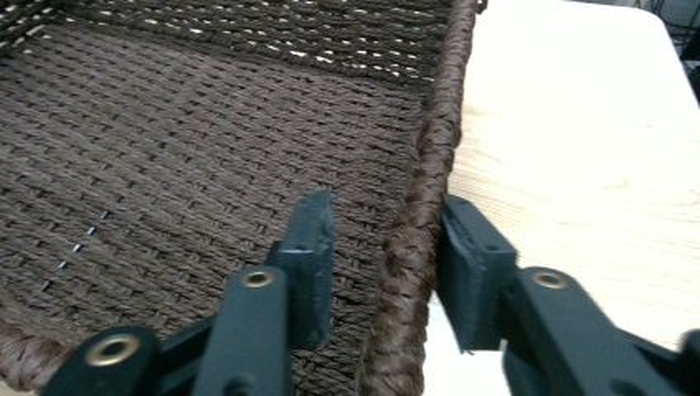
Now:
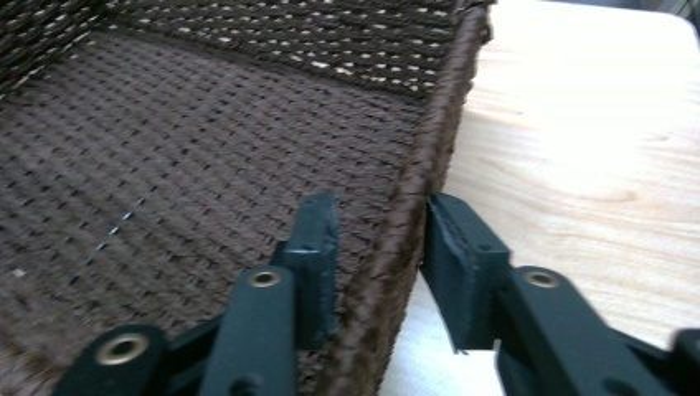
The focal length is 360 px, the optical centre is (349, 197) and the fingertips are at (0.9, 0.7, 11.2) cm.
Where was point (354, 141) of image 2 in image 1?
[340, 127]
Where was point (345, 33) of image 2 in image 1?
[325, 20]
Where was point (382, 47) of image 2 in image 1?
[362, 32]
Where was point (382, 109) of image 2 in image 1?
[366, 95]
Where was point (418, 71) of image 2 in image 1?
[399, 56]
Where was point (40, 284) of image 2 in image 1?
[9, 293]
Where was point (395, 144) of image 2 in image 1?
[382, 128]
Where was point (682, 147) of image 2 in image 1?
[669, 135]
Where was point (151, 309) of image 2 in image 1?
[140, 309]
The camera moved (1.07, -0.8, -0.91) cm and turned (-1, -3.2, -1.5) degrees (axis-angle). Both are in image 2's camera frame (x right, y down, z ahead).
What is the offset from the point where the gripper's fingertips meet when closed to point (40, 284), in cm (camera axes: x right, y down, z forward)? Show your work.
Same point in image 1: (9, 293)
Lens distortion: small, but the parallax is too slight for a reliable depth
Depth ≈ 19.8 cm
Right of the camera ≈ -17.2 cm
Down from the camera ≈ 4.8 cm
Offset = (right, down, depth) - fingertips = (-17.2, 4.8, 19.8) - (0.9, 0.7, 11.2) = (-18.1, 4.1, 8.6) cm
Is that point where the fingertips would close? no
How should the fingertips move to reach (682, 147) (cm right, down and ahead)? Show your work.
Same point in image 1: (669, 135)
Lens distortion: small
With the camera's turn undone = (669, 135) rotated by (1, 3.2, 1.5) degrees = (710, 134)
Parallax in x = 710 - 682 = 28 px
Pixels from centre = 710 - 349 = 361 px
Depth = (focal length * move right - pixels from centre * move ahead) / parallax = (360 * 1.07 - 361 * (-0.91)) / 28 = (385.2 - (-328.51)) / 28 = 713.71 / 28 = 25.5 cm
Right of the camera ≈ 23.8 cm
Down from the camera ≈ -3.6 cm
Offset = (right, down, depth) - fingertips = (23.8, -3.6, 25.5) - (0.9, 0.7, 11.2) = (22.9, -4.3, 14.3) cm
Is that point where the fingertips would close? no
